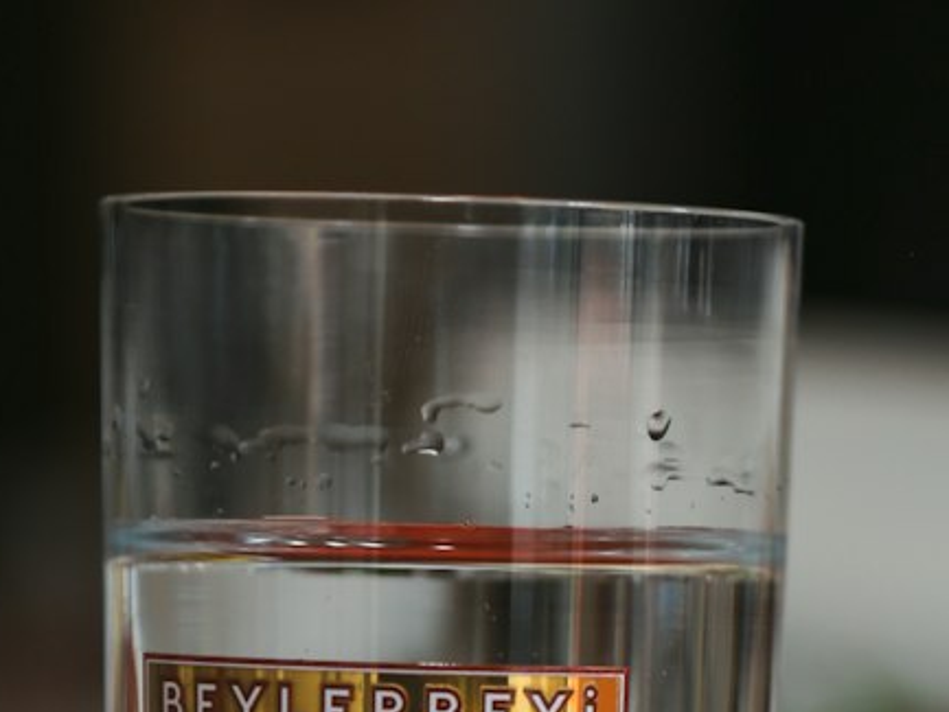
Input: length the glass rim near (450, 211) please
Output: Roughly 0.059 m.
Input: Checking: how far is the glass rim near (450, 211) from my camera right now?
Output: Roughly 0.530 m.
